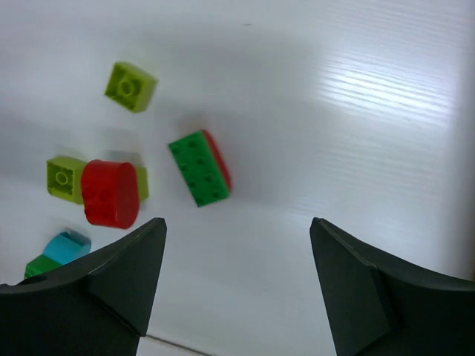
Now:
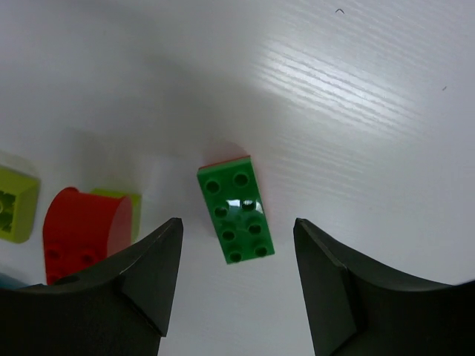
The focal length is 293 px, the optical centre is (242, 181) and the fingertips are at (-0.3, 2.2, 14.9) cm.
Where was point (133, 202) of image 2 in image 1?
[139, 172]
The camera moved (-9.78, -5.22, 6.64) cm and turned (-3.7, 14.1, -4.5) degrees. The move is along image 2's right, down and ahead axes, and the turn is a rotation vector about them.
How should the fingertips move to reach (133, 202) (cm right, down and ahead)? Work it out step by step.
In image 1: (139, 172)
Lens distortion: small
With the camera's turn undone = (139, 172) rotated by (3.7, -14.1, 4.5) degrees = (50, 138)
Shift in x = 50 - 133 = -83 px
Pixels from centre = 50 - 242 = -192 px
Depth = (focal length * move right - pixels from centre * move ahead) / shift = (293 * (-9.78) - (-192) * 6.64) / (-83) = (-2865.54 - (-1274.88)) / (-83) = -1590.66 / (-83) = 19.2 cm
Right of the camera = (x - centre x) * depth / focal length = (133 - 242) * 19.2 / 293 = -7.1 cm
Down from the camera = (y - centre y) * depth / focal length = (202 - 181) * 19.2 / 293 = 1.4 cm
Offset = (right, down, depth) - fingertips = (-7.1, 1.4, 19.2) - (-0.3, 2.2, 14.9) = (-6.8, -0.8, 4.3) cm
Between the fingers? no
